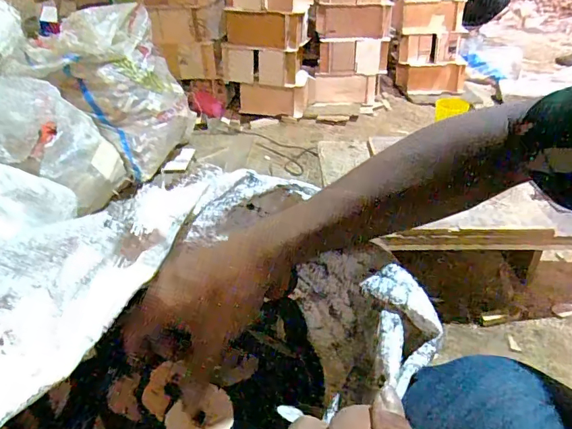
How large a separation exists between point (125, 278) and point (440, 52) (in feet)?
6.03

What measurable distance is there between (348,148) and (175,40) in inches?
34.50

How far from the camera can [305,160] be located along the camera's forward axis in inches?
56.42

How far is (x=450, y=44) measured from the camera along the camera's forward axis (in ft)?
5.94

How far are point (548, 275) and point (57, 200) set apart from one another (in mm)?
992

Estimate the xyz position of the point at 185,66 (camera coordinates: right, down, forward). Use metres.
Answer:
(-0.375, -0.558, 1.675)

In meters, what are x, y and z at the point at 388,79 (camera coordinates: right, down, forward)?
(0.430, -0.567, 1.836)

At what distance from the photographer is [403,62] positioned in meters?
1.85

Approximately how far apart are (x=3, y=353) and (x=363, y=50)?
167.1 centimetres

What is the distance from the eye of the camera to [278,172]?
1.39 m

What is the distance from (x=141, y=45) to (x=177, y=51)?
1.633ft

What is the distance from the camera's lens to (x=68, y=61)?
104.9cm

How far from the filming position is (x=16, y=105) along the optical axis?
32.69 inches

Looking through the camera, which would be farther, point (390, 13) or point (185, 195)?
point (390, 13)

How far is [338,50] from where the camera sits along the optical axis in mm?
1694

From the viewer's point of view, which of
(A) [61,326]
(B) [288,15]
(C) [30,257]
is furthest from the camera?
(B) [288,15]

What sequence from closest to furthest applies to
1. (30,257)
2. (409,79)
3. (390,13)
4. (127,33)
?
(30,257) < (127,33) < (390,13) < (409,79)

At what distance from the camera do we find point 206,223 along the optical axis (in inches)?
15.07

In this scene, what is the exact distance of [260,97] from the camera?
1716 millimetres

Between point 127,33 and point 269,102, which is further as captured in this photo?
point 269,102

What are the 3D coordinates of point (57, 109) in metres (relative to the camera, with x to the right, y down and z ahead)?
(-0.455, -0.211, 0.905)

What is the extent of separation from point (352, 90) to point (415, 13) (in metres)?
0.40

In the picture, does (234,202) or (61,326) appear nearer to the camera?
(61,326)
